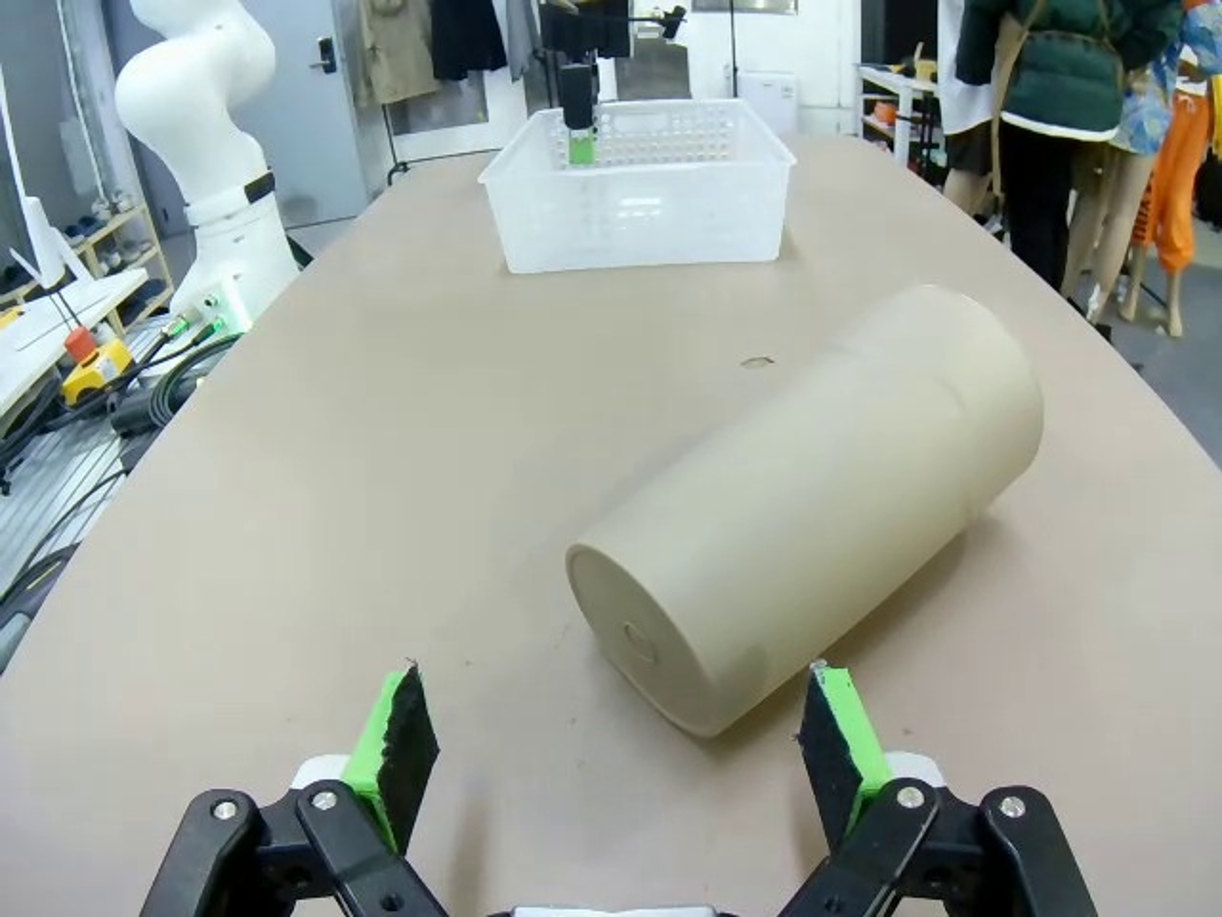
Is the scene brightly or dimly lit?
The scene is brightly lit, with only soft shadows on the table.

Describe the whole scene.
A gripper with black and green fingertips is open over a long tan table, where a beige cylinder lies on its side. A translucent white plastic bin sits at the far end of the table. The room around it holds a robot arm, hanging clothes, and clothed figures that look like mannequins.

Ignore everything else; how wide is the object at pixel (x=812, y=511)?
Approximately 6.6 cm.

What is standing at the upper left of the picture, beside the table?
It is a white robot arm.

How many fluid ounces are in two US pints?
There are 32 US fluid ounces in two US pints.

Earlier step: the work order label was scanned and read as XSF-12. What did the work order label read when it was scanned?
The work order label read XSF-12.

